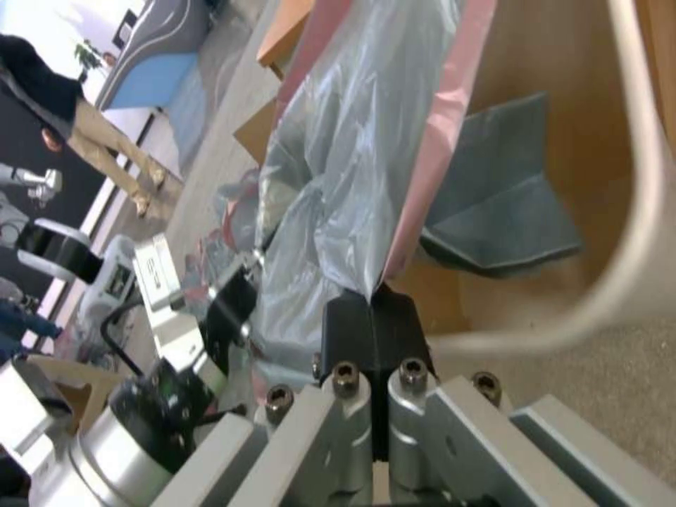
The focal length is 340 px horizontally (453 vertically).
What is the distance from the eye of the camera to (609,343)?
45.7 centimetres

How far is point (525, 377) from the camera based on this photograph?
19.85 inches

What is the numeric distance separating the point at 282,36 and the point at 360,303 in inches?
15.63

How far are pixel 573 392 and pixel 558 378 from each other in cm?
2.2

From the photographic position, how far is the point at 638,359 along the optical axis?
432 millimetres

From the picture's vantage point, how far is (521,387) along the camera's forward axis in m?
0.50

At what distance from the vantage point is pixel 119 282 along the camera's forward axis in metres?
2.37

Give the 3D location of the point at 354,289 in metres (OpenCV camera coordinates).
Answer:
(0.006, 0.009, 0.130)

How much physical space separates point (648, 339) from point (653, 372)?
3.2cm

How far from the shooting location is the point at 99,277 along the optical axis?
236.8cm

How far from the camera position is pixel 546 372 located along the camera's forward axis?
490 millimetres

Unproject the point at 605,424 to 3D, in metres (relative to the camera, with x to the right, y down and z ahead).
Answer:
(0.334, 0.158, 0.426)

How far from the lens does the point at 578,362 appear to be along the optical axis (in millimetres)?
471
